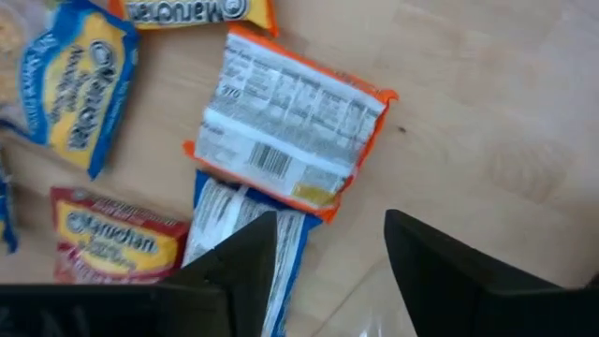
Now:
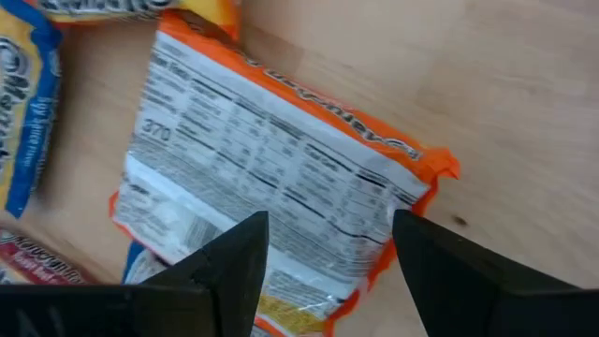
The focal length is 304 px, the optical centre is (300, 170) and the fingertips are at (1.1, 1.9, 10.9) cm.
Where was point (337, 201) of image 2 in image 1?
[340, 119]
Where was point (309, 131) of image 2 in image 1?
[323, 83]
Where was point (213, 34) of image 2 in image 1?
[260, 34]
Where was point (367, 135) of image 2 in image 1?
[353, 83]
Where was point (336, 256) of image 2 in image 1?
[341, 151]
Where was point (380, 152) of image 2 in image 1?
[360, 91]
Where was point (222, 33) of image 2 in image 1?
[267, 33]
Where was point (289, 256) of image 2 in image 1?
[316, 155]
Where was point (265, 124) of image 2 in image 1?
[298, 82]
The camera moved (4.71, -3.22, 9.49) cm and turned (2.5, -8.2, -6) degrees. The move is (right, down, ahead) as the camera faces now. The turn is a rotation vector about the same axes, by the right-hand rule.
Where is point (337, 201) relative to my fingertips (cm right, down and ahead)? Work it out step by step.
Same point in image 1: (340, 119)
Lens distortion: small
Without the rotation = (340, 119) rotated by (-2.5, 8.2, 6) degrees = (390, 138)
Shift in y = 138 - 201 = -63 px
Pixels from centre = 138 - 170 = -32 px
Depth = (focal length * move down - pixels from centre * move ahead) / shift = (304 * (-3.22) - (-32) * 9.49) / (-63) = (-978.88 - (-303.68)) / (-63) = -675.2 / (-63) = 10.7 cm
Right of the camera = (x - centre x) * depth / focal length = (337 - 300) * 10.7 / 304 = 1.3 cm
Down from the camera = (y - centre y) * depth / focal length = (201 - 170) * 10.7 / 304 = 1.1 cm
From the fingertips = (right, down, depth) - fingertips = (1.3, 1.1, 10.7) - (1.1, 1.9, 10.9) = (0.2, -0.8, -0.2) cm
Would the fingertips close on that exact spot? yes
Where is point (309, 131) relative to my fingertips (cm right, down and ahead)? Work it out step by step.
Same point in image 1: (323, 83)
Lens distortion: small
Without the rotation = (323, 83) rotated by (-2.5, 8.2, 6) degrees = (375, 101)
Shift in x = 375 - 309 = 66 px
Pixels from centre = 375 - 300 = 75 px
Depth = (focal length * move right - pixels from centre * move ahead) / shift = (304 * 4.71 - 75 * 9.49) / 66 = (1431.84 - 711.75) / 66 = 720.09 / 66 = 10.9 cm
Right of the camera = (x - centre x) * depth / focal length = (309 - 300) * 10.9 / 304 = 0.3 cm
Down from the camera = (y - centre y) * depth / focal length = (131 - 170) * 10.9 / 304 = -1.4 cm
From the fingertips = (right, down, depth) - fingertips = (0.3, -1.4, 10.9) - (1.1, 1.9, 10.9) = (-0.8, -3.3, 0.0) cm
Would the fingertips close on that exact spot? no
